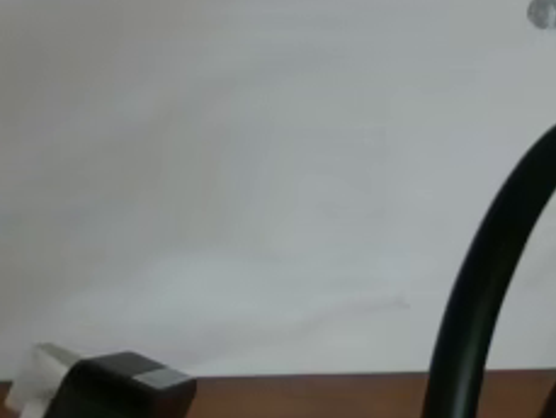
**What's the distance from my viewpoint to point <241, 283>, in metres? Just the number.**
0.514

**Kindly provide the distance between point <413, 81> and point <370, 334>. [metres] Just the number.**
0.240

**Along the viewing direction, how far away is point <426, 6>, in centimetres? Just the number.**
32.9

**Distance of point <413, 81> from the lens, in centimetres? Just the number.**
36.2

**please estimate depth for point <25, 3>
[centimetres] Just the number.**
35.6

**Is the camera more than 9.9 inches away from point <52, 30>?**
Yes

